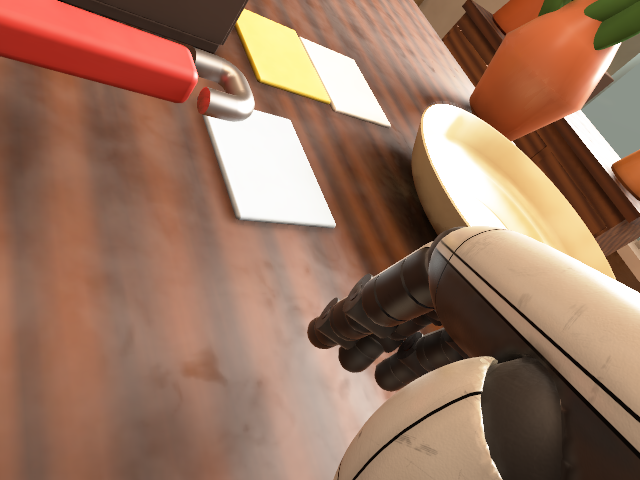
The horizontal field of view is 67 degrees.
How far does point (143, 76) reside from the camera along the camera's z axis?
0.26 m

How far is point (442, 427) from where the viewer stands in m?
0.10

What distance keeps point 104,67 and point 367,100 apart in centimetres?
41.4

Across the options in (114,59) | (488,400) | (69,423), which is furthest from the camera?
(114,59)

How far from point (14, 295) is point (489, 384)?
0.749 ft

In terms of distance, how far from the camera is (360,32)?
0.77 meters

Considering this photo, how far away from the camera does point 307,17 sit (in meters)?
0.67

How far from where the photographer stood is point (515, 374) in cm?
9.8

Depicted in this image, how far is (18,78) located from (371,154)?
34.5 cm

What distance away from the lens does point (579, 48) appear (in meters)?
0.73

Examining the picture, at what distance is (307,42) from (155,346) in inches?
18.41

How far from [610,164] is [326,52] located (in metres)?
1.43

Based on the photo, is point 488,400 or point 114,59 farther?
point 114,59

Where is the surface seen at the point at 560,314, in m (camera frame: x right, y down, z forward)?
(0.050, 0.015, 0.100)

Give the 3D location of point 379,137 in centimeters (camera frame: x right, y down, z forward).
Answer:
(7.2, -12.4, 58.6)

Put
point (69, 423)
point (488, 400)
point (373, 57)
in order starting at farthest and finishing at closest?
point (373, 57)
point (69, 423)
point (488, 400)

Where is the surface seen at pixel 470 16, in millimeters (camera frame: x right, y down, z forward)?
(604, -897, 1940)

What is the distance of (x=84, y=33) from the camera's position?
0.772 ft

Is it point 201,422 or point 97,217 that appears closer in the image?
point 201,422

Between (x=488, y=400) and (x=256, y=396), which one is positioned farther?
(x=256, y=396)

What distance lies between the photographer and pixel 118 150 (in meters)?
0.33

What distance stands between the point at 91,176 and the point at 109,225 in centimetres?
3.8

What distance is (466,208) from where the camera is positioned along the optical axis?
1.967 feet
